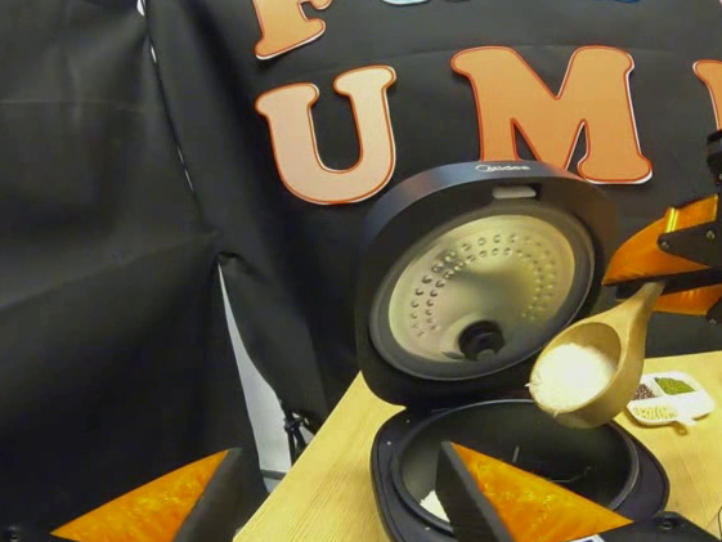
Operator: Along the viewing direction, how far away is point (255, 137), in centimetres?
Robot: 92.7 cm
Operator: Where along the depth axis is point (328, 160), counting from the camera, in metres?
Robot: 0.848 m
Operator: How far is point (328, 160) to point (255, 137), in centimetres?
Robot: 22.5 cm
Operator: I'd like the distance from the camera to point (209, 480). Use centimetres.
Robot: 11.0 cm
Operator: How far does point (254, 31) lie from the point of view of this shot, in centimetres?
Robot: 81.2 cm
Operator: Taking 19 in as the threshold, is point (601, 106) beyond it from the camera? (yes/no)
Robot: Yes
